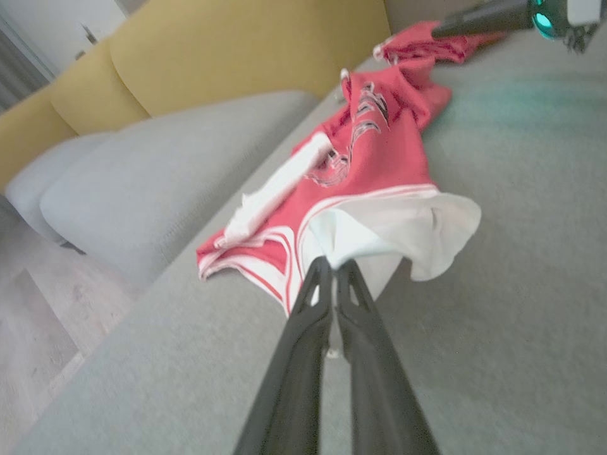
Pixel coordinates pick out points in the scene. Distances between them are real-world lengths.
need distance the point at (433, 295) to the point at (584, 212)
12.6 cm

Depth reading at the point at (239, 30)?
83.7 cm

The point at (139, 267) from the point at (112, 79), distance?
122.7 cm

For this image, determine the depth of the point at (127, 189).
73.0 cm

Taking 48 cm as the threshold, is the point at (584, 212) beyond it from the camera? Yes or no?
no

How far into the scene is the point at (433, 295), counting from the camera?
19.8 cm

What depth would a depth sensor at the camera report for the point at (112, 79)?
144.3 cm

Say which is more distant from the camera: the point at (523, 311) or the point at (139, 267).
the point at (139, 267)

